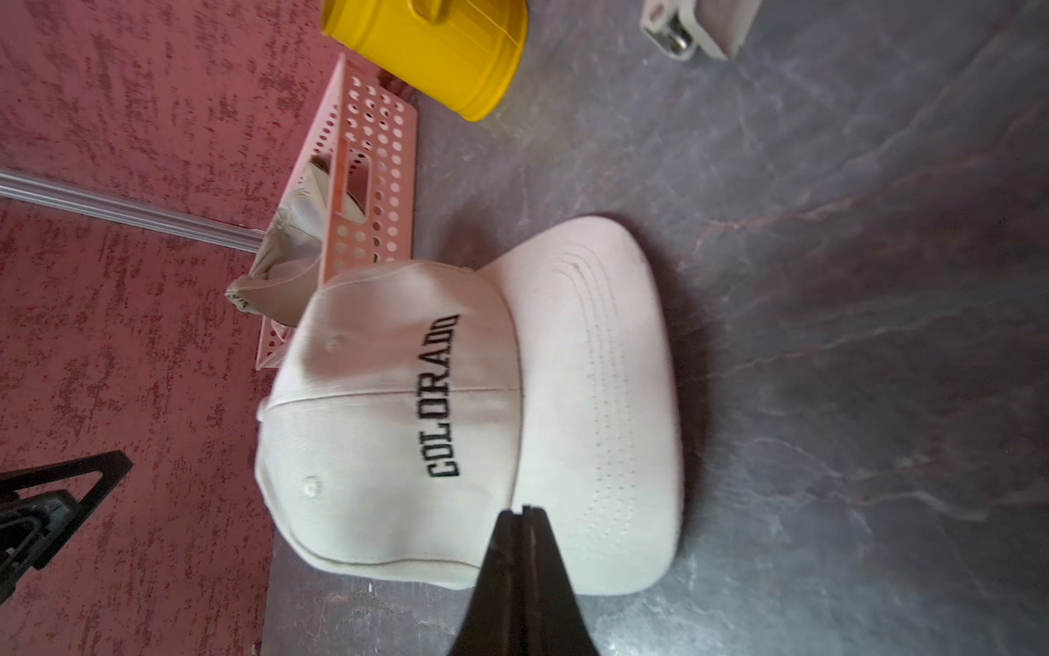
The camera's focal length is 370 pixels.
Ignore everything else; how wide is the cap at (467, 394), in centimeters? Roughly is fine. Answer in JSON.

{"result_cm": 19}

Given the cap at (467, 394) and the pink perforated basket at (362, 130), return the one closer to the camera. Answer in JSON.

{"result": "cap"}

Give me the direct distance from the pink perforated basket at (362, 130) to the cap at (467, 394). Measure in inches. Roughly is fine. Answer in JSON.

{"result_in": 12}

